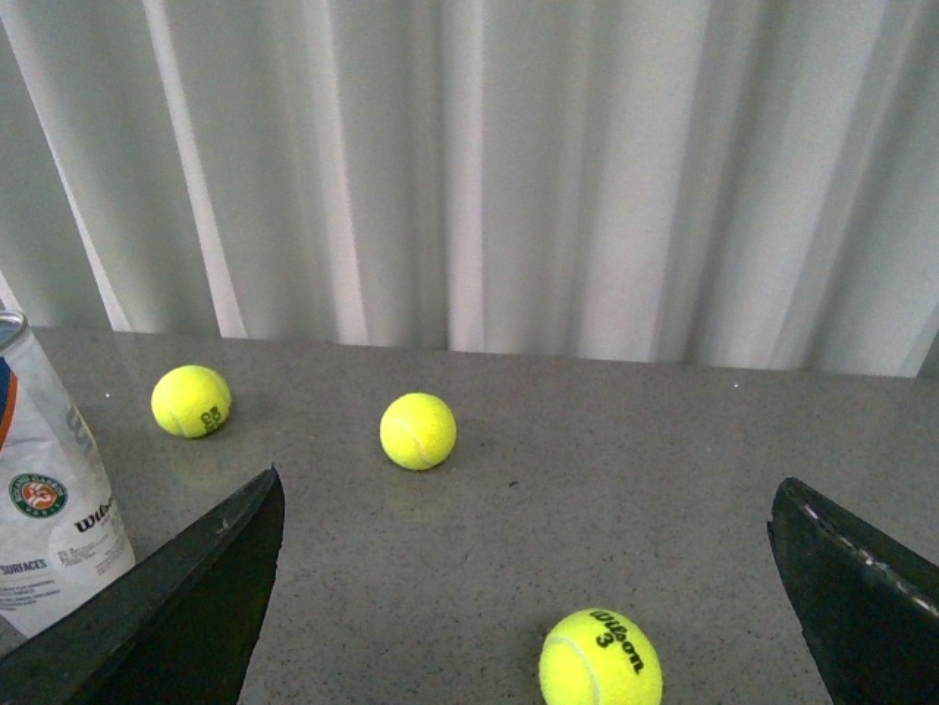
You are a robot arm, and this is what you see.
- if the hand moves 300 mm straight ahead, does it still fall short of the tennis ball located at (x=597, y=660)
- nope
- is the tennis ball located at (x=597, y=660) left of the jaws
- nope
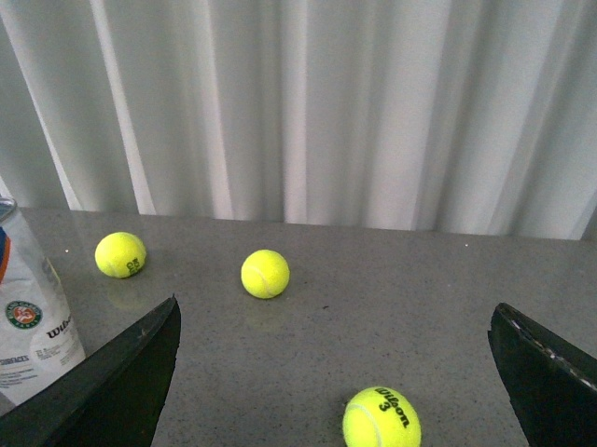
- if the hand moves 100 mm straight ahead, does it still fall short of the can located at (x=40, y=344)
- yep
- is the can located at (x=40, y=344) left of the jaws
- yep
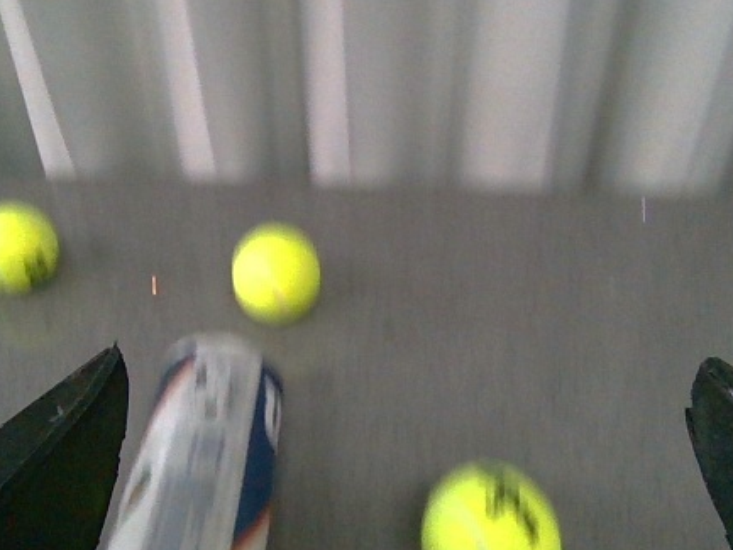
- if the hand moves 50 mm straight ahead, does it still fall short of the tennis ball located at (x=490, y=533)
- yep
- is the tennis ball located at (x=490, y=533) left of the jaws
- nope
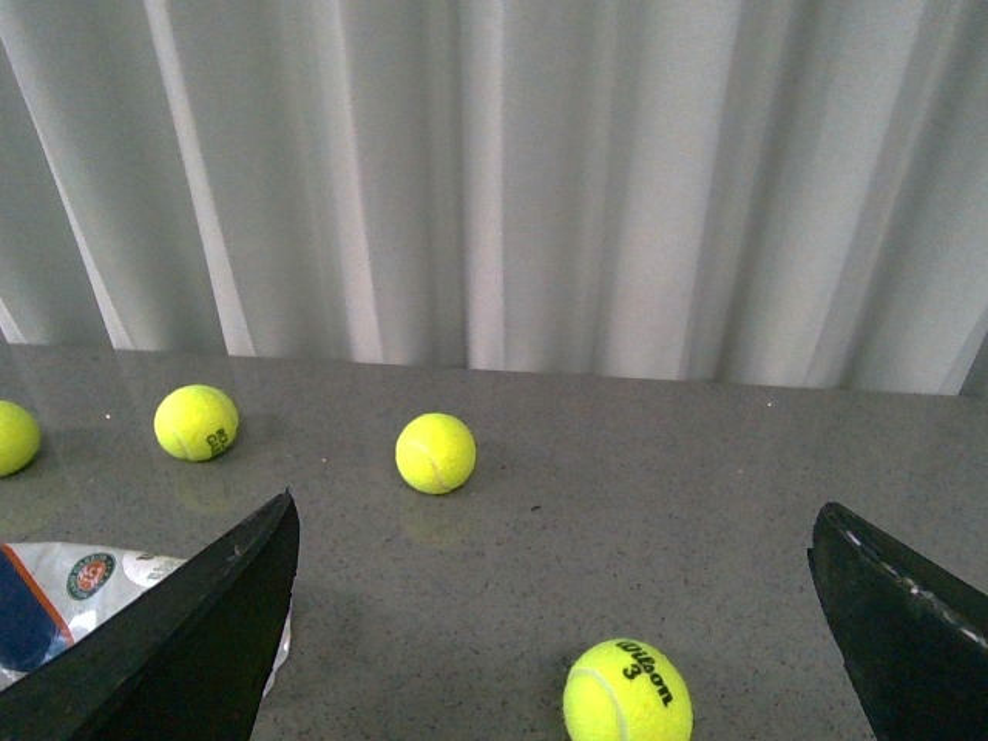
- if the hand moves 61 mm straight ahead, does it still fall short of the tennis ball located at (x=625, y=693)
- yep
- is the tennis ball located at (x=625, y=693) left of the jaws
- nope
